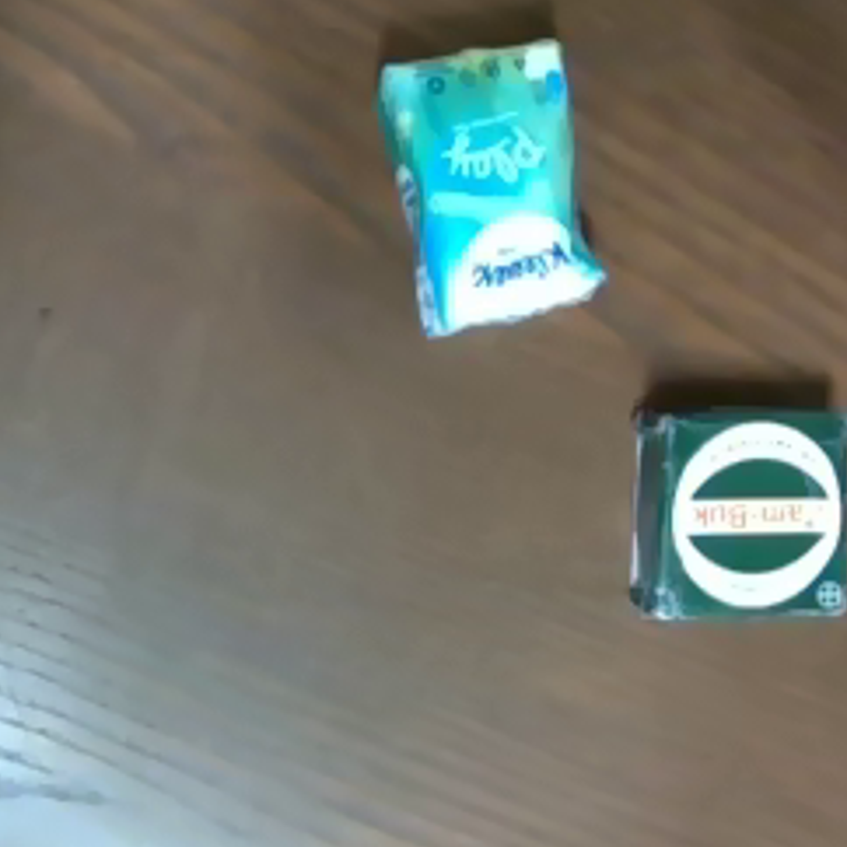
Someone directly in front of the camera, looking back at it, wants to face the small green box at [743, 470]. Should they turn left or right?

left

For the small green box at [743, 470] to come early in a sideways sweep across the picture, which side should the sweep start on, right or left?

right

